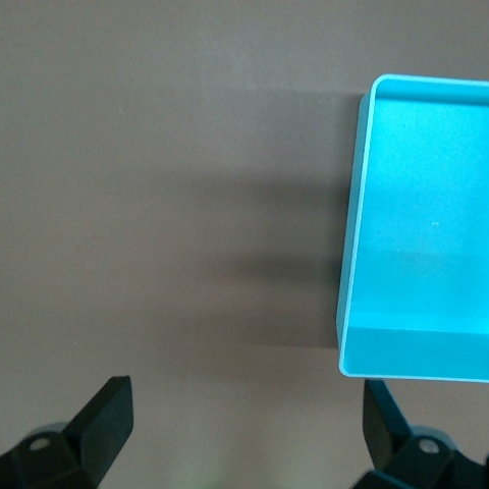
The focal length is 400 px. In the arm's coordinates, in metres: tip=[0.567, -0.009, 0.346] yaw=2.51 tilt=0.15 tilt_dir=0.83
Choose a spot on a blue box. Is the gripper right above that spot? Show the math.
Blue box: at (473, 211)
Spot straight below the gripper: (270, 221)
Offset right in the image ≈ 0.256 m
Offset up in the image ≈ 0.010 m
Image right, in the arm's axes = (cos(yaw), sin(yaw)) = (cos(2.51), sin(2.51)) = (-0.807, 0.590)
Image up, in the arm's axes = (-sin(yaw), cos(yaw)) = (-0.590, -0.807)
Move = offset right × image right + offset up × image up = 0.256 × (-0.807, 0.590) + 0.010 × (-0.590, -0.807) = (-0.212, 0.143) m
New position = tip + move = (0.567, -0.009) + (-0.212, 0.143) = (0.355, 0.134) m
Distance to move = √((-0.212)² + 0.143²) = 0.256 m
Lined up (within 0.02 m)? 0.256 ≥ 0.02, so no
